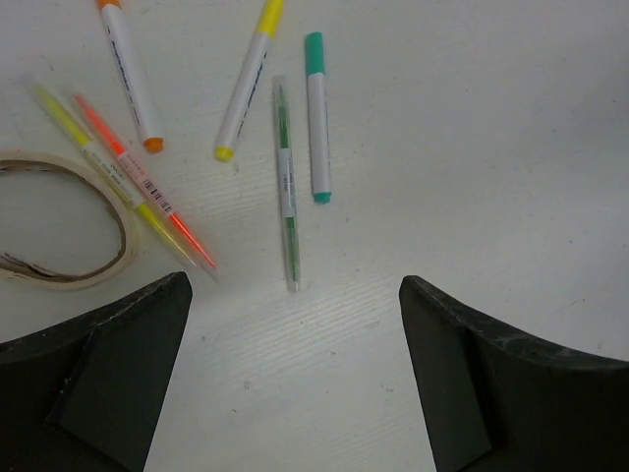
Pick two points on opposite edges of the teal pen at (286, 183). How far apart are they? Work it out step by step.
True span ≈ 15.5 cm
Edge pixels: (279, 76), (294, 291)
Apparent span = √((294 - 279)² + (291 - 76)²) = 216 px
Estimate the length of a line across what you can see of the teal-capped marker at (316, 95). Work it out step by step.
True span ≈ 12.3 cm
Edge pixels: (313, 33), (322, 203)
Apparent span = √((322 - 313)² + (203 - 33)²) = 170 px
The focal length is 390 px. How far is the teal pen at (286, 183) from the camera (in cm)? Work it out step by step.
Distance from the camera = focal length · true span / apparent span = 390 · 15.5 / 216 = 28.0 cm
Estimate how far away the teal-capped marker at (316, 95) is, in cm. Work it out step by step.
Distance from the camera = focal length · true span / apparent span = 390 · 12.3 / 170 = 28.2 cm
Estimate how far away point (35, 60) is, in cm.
23.4
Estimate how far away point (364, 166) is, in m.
0.296
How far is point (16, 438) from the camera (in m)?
0.066
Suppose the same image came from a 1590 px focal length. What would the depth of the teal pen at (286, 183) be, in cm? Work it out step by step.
Distance from the camera = focal length · true span / apparent span = 1590 · 15.5 / 216 = 114.1 cm
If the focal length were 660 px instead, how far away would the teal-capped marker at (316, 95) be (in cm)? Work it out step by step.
Distance from the camera = focal length · true span / apparent span = 660 · 12.3 / 170 = 47.8 cm
